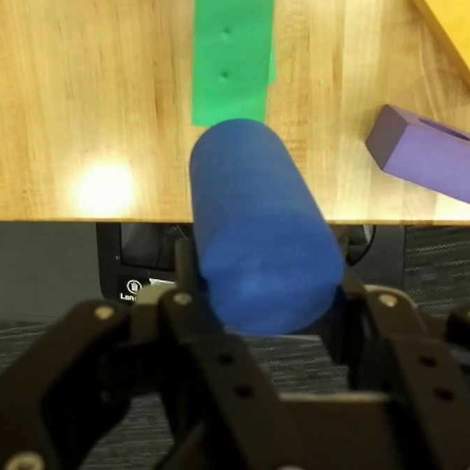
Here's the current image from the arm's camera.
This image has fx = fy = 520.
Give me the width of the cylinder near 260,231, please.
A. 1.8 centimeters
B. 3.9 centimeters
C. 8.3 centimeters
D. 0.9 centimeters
B.

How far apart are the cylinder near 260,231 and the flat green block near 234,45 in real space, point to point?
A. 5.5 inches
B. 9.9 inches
A.

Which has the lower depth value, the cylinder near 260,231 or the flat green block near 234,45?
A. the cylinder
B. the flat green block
A.

